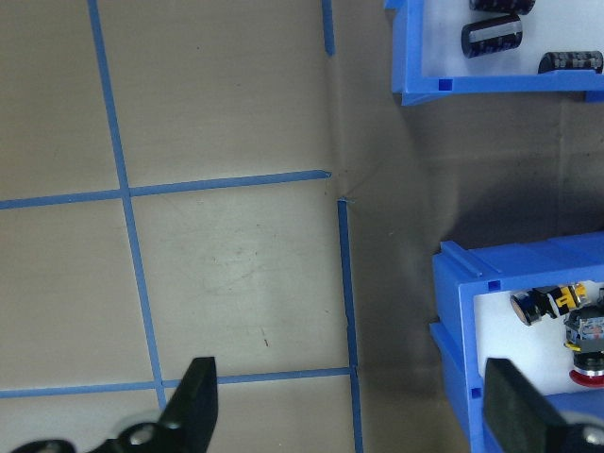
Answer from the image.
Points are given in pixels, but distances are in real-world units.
The point at (207,113) to the point at (483,337), how far? No need to be exact. Answer: approx. 15 inches
How far from the point at (292,293) is the point at (410,142)? No need to be exact. Answer: approx. 8 inches
What's the camera's distance to the point at (189,295)? No need to be exact. Answer: approx. 20 inches
